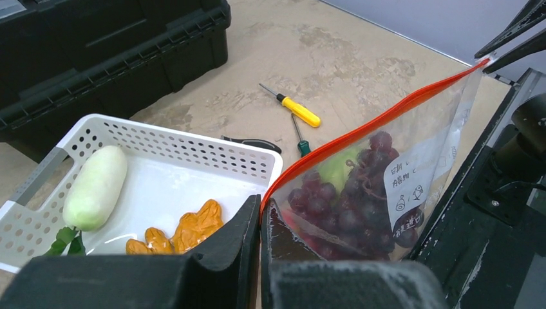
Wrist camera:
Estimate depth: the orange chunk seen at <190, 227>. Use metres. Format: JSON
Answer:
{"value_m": 0.364}
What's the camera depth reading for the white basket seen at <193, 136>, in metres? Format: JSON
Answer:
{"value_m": 0.382}
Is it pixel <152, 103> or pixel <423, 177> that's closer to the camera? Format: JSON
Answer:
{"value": "pixel <423, 177>"}
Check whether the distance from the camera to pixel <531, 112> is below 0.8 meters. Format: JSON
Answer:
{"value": true}
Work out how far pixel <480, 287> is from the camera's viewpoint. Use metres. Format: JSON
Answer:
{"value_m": 0.342}
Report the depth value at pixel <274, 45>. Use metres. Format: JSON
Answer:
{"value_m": 0.633}
